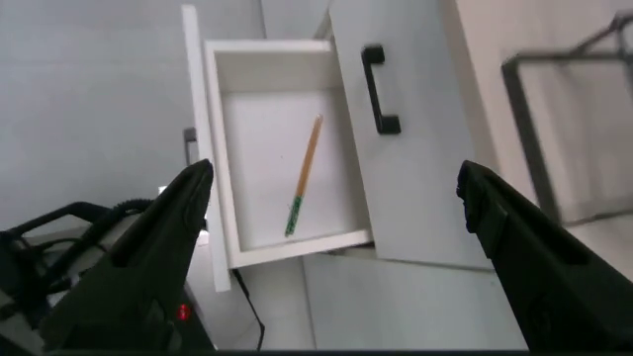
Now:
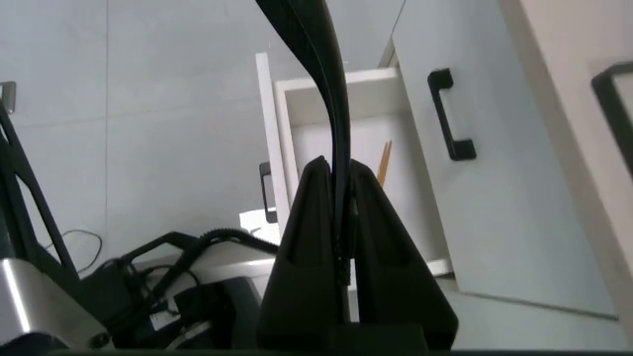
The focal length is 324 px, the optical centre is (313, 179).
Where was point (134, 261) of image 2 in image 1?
[25, 235]
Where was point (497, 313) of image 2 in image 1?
[409, 276]
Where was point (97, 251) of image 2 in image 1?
out of view
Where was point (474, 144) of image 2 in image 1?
[399, 121]
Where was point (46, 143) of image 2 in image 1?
out of view
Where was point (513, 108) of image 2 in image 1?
[436, 87]
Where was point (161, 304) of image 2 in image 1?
[63, 282]
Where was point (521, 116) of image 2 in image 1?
[442, 94]
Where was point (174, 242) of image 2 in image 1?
[80, 214]
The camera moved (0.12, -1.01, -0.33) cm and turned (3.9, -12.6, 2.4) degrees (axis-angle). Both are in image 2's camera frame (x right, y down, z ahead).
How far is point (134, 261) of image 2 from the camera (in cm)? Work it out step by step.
Same point in image 1: (25, 235)
Lens distortion: small
With the camera's turn undone = (25, 235) rotated by (-3.9, 12.6, -2.4) degrees = (133, 257)
Disparity in y = 257 - 261 = -4 px, too small to triangulate
Depth ≈ 73.0 cm
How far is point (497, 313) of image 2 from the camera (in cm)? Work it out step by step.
Same point in image 1: (409, 276)
Lens distortion: small
With the camera's turn undone = (409, 276) rotated by (-3.9, 12.6, -2.4) degrees = (502, 306)
Disparity in y = 306 - 313 = -7 px, too small to triangulate
Depth ≈ 31.9 cm
